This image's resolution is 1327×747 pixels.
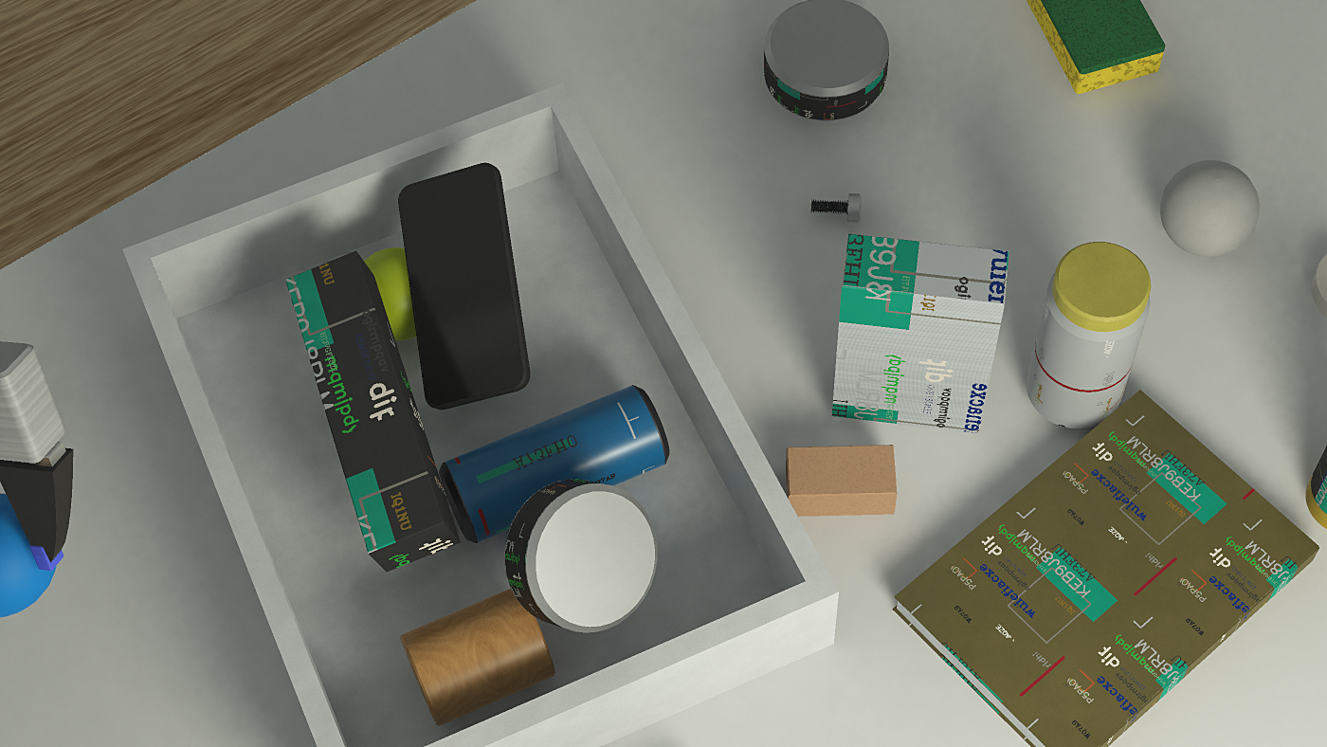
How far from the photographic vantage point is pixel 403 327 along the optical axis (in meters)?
1.36

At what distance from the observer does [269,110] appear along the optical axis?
2.33 meters

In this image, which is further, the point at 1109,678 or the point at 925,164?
the point at 925,164

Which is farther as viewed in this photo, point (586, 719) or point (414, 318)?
point (414, 318)

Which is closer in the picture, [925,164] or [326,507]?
[326,507]

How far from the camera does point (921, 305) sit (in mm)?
1230

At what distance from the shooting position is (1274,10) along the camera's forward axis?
150.9cm

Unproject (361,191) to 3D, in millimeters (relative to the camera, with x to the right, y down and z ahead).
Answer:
(-194, -117, 1382)

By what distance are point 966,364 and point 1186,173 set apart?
0.22 meters

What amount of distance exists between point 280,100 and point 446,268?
3.481 feet

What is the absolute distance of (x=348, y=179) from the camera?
137.0cm

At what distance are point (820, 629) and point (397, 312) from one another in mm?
333

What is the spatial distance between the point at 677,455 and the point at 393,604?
0.20m

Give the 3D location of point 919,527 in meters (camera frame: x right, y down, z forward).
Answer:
(0.157, 0.094, 1.318)

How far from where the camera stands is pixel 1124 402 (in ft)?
4.45

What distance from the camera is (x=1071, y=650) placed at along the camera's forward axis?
4.115 ft

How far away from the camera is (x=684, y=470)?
4.394 feet
